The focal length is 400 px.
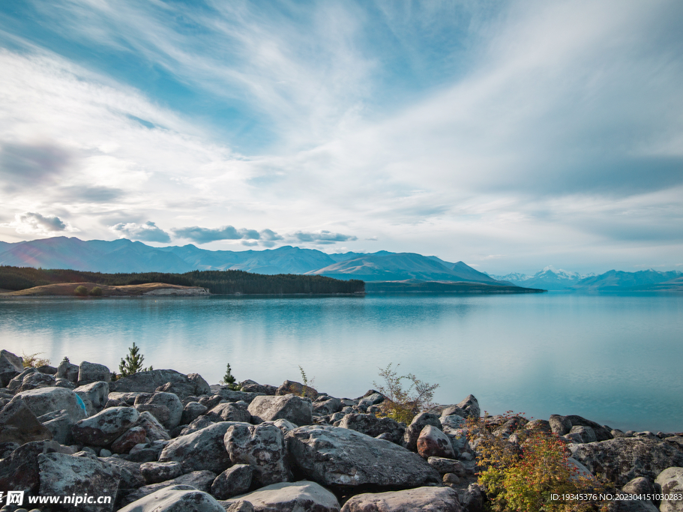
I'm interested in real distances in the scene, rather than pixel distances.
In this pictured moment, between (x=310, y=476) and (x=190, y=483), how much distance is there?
2.22 m

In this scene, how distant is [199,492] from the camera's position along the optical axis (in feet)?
16.7

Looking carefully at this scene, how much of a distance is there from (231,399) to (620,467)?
37.4ft

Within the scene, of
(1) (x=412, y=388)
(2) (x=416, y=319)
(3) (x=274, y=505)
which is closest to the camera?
(3) (x=274, y=505)

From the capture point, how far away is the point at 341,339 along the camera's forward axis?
4403 centimetres

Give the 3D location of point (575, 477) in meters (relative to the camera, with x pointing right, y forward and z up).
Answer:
(4.10, 7.01, -3.92)

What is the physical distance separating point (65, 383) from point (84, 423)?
20.0ft

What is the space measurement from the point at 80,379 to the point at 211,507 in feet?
46.6

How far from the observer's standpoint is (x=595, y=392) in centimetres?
2505

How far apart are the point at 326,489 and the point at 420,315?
69.5 meters

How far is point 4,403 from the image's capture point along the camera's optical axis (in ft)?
32.1

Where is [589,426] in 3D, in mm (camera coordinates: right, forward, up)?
(8590, 13838, -5948)

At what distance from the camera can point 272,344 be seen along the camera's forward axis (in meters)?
40.6

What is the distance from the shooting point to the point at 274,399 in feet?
37.7

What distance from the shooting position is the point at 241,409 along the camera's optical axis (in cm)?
1034

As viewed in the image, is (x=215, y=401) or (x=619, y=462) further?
(x=215, y=401)

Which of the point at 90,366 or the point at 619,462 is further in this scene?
the point at 90,366

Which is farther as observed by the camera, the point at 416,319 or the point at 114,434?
the point at 416,319

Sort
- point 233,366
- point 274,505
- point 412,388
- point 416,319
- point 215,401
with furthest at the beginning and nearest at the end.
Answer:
1. point 416,319
2. point 233,366
3. point 412,388
4. point 215,401
5. point 274,505

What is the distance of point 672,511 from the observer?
6.75 metres

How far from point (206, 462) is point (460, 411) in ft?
36.8

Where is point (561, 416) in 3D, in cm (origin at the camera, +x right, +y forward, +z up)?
(788, 1432, -581)

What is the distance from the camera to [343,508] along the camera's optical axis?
642 centimetres
